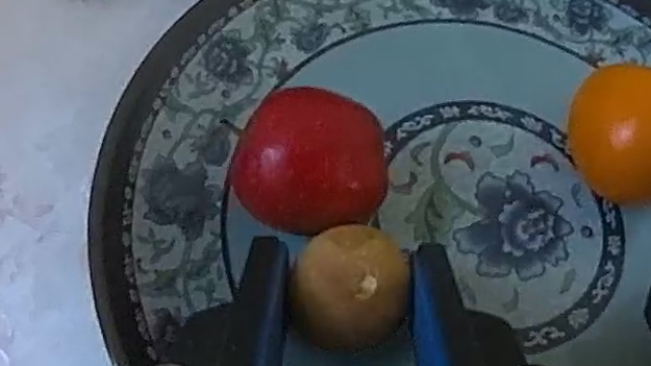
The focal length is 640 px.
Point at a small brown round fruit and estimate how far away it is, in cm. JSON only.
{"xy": [350, 287], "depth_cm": 10.9}
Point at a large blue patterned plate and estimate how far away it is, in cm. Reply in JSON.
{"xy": [201, 52], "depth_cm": 15.4}
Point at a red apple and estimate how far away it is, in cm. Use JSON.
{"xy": [308, 160], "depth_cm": 11.8}
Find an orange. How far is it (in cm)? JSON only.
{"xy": [635, 131], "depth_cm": 13.0}
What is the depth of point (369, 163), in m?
0.122
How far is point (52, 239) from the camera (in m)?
0.134
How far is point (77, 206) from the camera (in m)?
0.140
